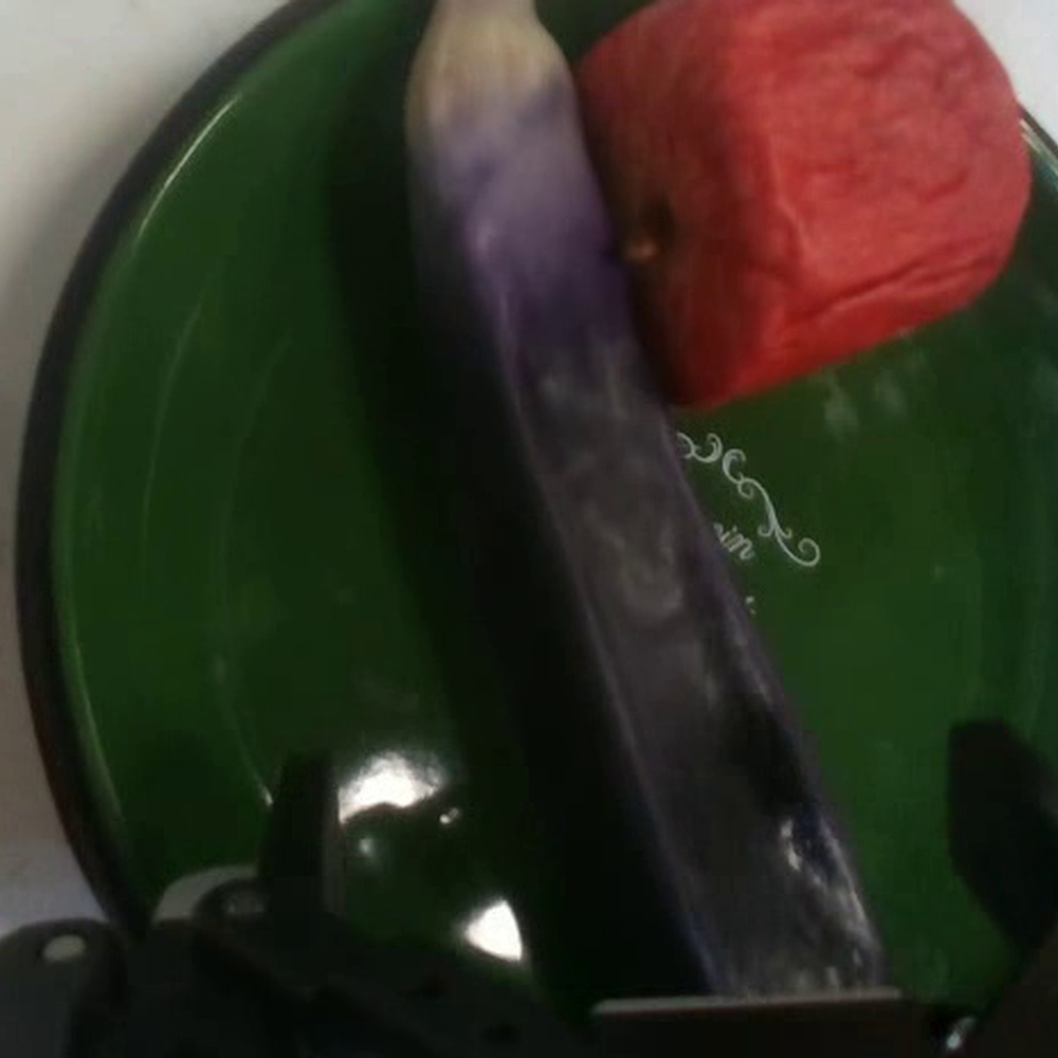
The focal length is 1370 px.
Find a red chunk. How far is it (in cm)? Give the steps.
Position in the image: (806, 185)
Endpoints: (625, 224), (1016, 97)
Span in pixels = √((1016 - 625)² + (224 - 97)²) = 411 px
Real span ≈ 6.6 cm
Distance from the camera = focal length · real span / span in pixels = 1370 · 6.6 / 411 = 22.0 cm
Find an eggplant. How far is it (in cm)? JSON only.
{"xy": [635, 573], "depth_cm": 21.7}
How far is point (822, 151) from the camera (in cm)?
21.0
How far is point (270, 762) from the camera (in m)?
0.227
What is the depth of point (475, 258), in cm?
21.7
